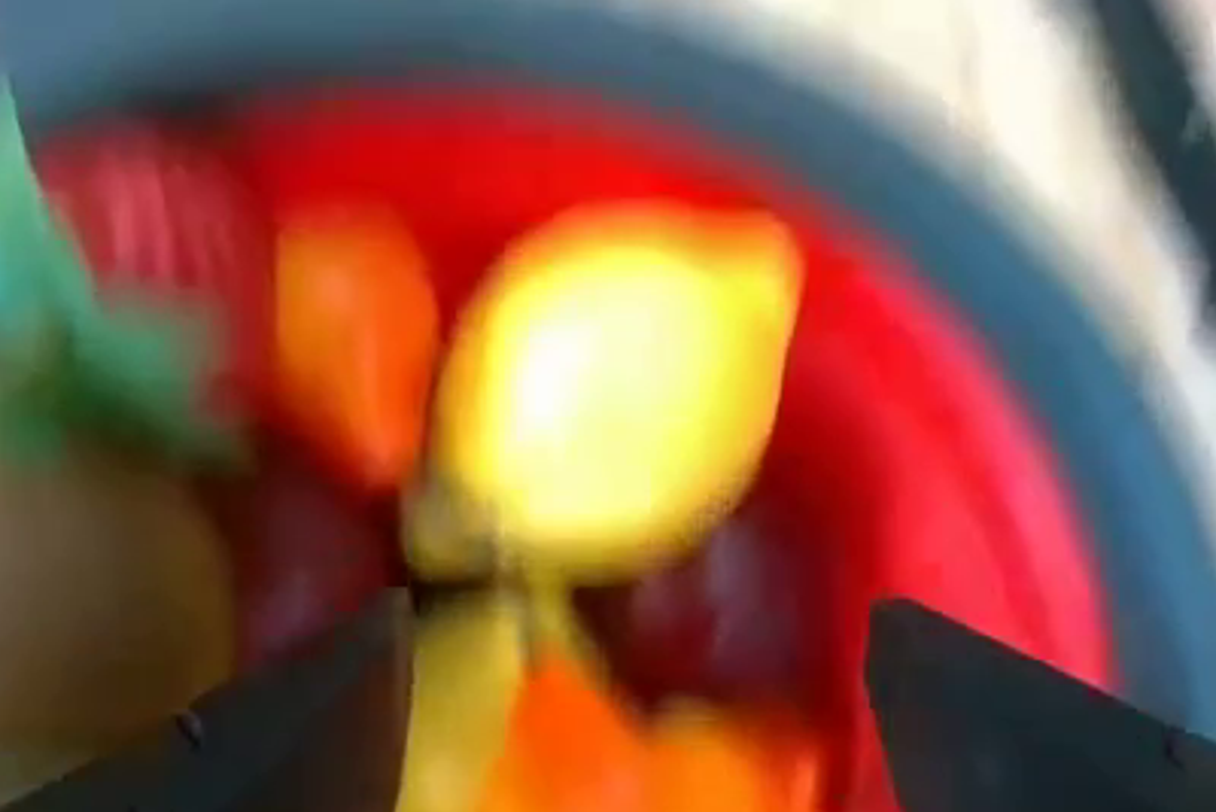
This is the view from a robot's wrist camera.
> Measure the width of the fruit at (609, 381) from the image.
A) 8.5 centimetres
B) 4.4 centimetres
B
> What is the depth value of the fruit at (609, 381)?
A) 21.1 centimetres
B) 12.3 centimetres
B
